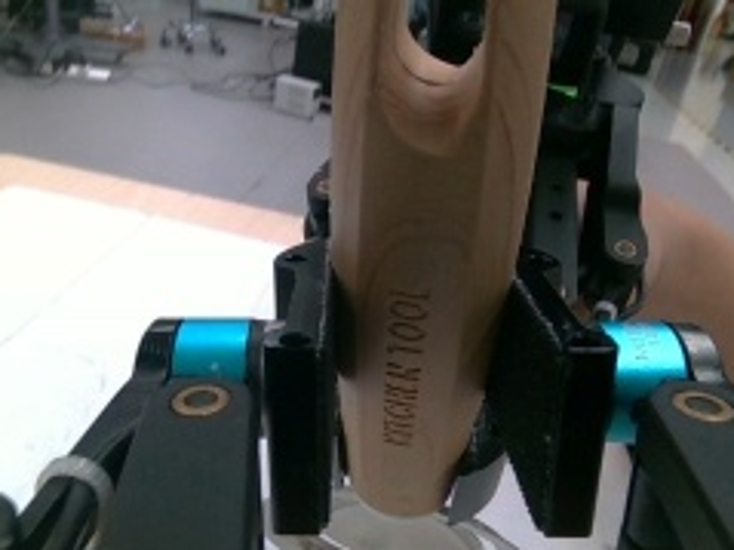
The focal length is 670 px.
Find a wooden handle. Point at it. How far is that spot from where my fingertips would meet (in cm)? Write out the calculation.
Where the fingertips would meet: pixel (404, 308), depth ≈ 11.4 cm
Wooden handle: pixel (422, 250), depth ≈ 8.4 cm
Ahead = object depth - fingertip depth = 8.4 - 11.4 = -3.0 cm
Right of the fingertips ≈ 0.0 cm
Down from the fingertips ≈ -0.9 cm
Total distance = √(ahead² + right² + down²) = √((-3.0)² + 0.0² + (-0.9)²) = 3.1 cm
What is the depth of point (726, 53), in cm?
447.0
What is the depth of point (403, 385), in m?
0.094
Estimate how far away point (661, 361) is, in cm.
7.8
